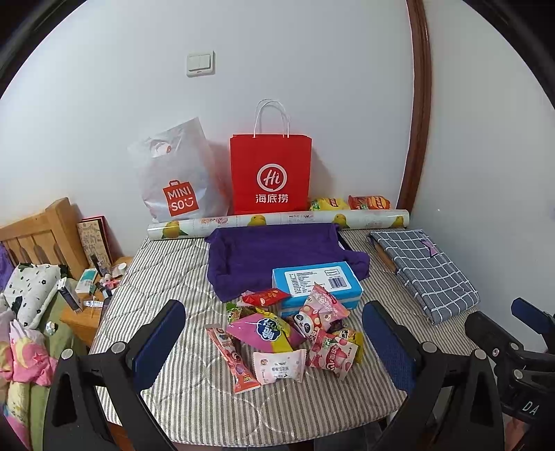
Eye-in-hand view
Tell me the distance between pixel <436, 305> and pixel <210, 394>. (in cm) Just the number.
46.2
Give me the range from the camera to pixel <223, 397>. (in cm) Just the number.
24.2
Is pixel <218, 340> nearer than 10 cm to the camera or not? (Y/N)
N
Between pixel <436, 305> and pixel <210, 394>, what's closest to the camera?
pixel <210, 394>
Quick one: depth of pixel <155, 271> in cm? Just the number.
46.7
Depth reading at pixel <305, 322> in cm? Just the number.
30.9
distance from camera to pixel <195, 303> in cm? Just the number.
39.5
